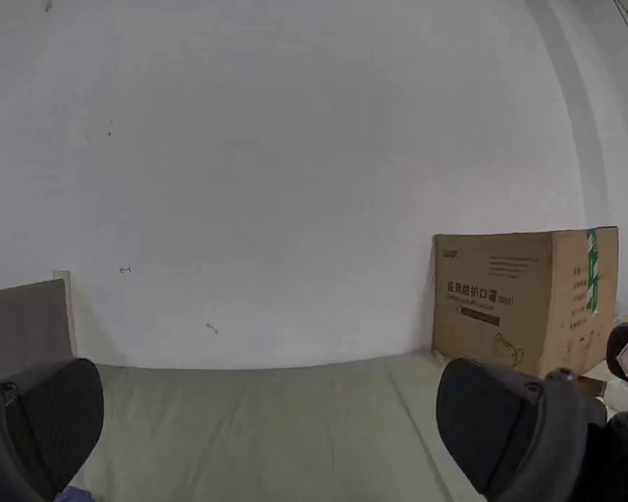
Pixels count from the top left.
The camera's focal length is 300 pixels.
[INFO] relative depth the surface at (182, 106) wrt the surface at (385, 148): -0.185 metres
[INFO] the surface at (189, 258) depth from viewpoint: 1.030 metres
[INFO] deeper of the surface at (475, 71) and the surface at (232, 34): the surface at (475, 71)
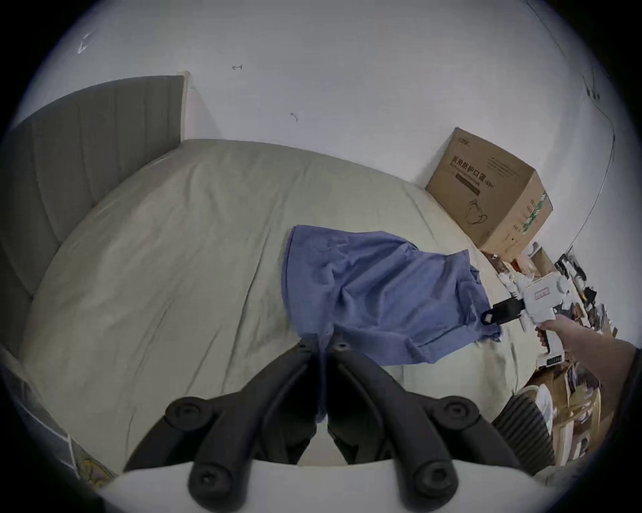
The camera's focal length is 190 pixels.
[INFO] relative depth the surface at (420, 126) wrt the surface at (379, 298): 0.515 metres
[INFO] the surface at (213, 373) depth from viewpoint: 0.174 metres
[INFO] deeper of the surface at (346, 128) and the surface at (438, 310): the surface at (346, 128)
